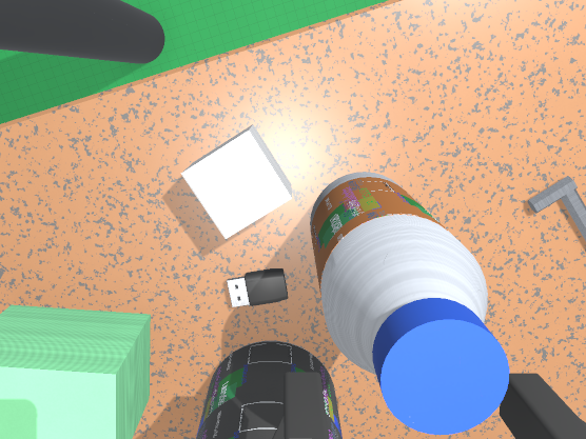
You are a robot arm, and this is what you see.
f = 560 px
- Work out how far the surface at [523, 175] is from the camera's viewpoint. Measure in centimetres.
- 26.8 centimetres
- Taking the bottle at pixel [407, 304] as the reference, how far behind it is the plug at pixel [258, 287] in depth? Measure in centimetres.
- 13.0 centimetres
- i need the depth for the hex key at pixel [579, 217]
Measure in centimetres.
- 26.7 centimetres
